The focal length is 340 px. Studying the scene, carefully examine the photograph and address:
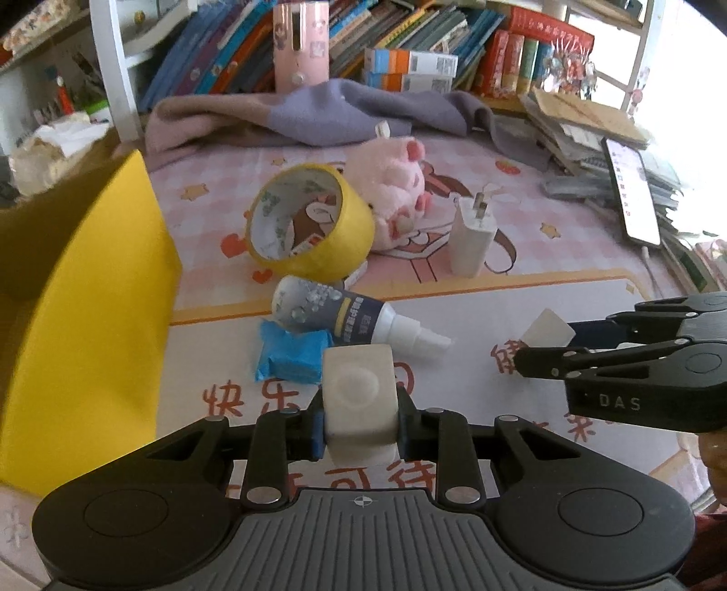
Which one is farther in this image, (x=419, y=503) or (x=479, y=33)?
(x=479, y=33)

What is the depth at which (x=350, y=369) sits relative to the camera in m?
0.117

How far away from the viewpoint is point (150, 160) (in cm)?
35.6

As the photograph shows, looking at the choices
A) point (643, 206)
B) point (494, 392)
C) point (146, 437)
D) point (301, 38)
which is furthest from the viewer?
point (301, 38)

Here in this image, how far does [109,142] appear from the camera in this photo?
1.322 feet

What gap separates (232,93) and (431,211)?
16.87 inches

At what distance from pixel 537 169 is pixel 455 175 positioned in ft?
0.508

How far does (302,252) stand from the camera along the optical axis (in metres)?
0.209

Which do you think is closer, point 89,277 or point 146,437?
point 89,277

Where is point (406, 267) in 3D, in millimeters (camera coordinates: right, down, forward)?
(34, -38, 275)

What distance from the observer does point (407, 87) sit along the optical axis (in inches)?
17.93

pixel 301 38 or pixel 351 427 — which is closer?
pixel 351 427

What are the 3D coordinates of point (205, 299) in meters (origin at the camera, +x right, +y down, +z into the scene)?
(-0.126, -0.011, 0.245)

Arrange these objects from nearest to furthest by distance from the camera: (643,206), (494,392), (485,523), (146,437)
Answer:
(485,523) → (146,437) → (494,392) → (643,206)

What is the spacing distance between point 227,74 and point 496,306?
552 millimetres

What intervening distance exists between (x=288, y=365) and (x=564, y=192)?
39.3cm

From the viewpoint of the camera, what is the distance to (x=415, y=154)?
25.8 centimetres

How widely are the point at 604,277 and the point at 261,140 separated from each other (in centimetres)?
44.9

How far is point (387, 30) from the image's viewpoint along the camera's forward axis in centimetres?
41.2

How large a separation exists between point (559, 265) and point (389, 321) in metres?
0.200

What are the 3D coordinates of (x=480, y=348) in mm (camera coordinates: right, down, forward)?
(82, 24, 230)

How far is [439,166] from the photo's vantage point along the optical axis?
15.27 inches

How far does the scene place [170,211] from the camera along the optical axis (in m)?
0.318
